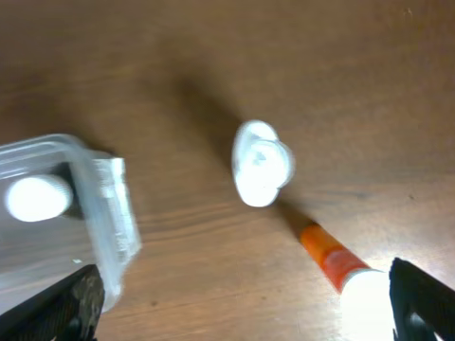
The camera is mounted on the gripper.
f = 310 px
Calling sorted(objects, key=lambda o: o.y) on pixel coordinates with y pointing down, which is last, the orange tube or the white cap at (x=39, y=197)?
the orange tube

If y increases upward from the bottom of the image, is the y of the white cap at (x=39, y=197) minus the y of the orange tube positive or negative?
positive

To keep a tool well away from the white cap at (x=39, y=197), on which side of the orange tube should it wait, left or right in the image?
right

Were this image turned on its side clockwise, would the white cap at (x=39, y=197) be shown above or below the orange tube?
above

